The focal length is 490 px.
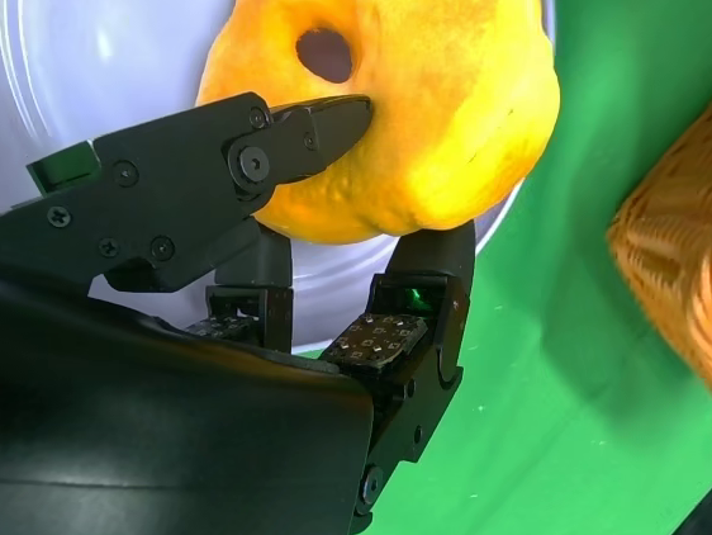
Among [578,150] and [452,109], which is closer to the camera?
[452,109]

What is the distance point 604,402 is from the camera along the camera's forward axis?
291 mm

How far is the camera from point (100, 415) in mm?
67

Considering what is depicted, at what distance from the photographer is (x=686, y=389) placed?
316mm

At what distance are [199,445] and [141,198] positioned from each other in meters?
0.047

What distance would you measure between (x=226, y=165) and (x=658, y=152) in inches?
9.13

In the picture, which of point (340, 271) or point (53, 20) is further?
point (340, 271)

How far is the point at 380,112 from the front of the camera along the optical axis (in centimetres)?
13.2

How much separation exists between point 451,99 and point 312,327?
116 mm

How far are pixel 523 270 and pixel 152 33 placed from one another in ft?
0.602

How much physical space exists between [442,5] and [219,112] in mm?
63

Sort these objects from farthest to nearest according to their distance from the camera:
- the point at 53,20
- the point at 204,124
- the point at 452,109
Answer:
the point at 53,20 → the point at 452,109 → the point at 204,124

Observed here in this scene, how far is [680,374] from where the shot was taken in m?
0.308

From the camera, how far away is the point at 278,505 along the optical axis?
0.086m

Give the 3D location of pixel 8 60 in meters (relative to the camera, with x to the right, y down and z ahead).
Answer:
(-0.101, -0.060, 0.148)

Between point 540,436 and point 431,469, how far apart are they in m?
0.071

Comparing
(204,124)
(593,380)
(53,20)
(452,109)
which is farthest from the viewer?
(593,380)

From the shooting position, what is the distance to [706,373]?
7.45 inches

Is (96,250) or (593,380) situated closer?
(96,250)

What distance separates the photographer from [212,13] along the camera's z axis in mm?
165

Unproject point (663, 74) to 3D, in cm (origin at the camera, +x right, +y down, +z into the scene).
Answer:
(14.8, -9.3, 23.1)

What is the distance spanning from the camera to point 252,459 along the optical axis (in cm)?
8.2

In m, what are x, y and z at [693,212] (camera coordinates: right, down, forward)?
(0.136, -0.022, 0.191)
